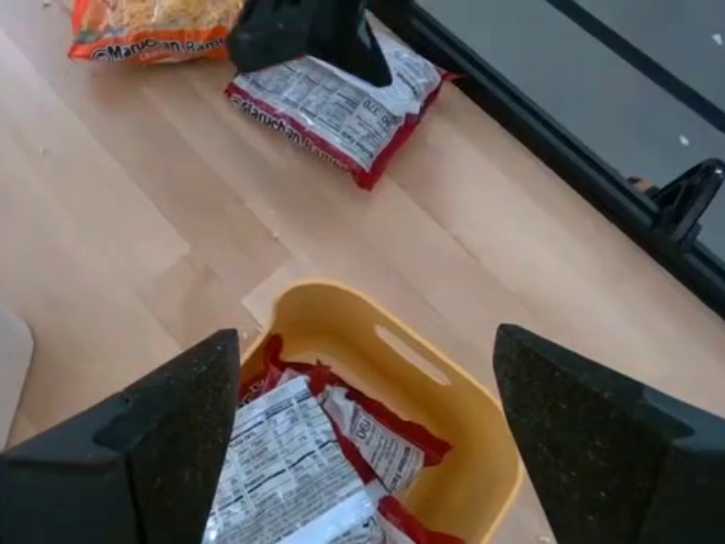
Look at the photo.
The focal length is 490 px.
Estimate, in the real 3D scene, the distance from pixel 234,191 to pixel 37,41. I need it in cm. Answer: about 20.6 centimeters
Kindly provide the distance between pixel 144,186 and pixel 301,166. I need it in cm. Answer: about 11.1 centimeters
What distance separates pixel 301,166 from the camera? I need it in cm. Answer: about 35.4 centimeters
